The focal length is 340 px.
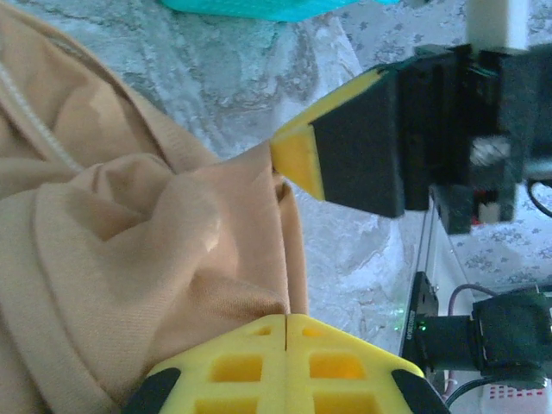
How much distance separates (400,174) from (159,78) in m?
0.160

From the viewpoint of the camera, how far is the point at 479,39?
0.405 feet

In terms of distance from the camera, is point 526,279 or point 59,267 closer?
point 59,267

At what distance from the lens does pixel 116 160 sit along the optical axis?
150 mm

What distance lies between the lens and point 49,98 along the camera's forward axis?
15.3 centimetres

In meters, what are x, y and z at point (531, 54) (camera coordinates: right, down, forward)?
(0.075, -0.045, 0.100)

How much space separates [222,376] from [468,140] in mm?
104

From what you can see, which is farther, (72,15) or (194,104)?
(194,104)

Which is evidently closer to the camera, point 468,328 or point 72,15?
point 72,15

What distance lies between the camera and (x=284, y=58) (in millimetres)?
338

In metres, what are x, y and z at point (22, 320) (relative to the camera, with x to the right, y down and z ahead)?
(-0.061, 0.027, 0.079)

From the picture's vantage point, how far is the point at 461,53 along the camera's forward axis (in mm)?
126

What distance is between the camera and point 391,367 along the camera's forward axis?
6.3 cm

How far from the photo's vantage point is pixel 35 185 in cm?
13.2

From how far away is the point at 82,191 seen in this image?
0.126 m

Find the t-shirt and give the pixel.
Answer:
[155,241]

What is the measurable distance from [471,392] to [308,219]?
471 millimetres

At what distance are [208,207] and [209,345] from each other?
5.2 centimetres
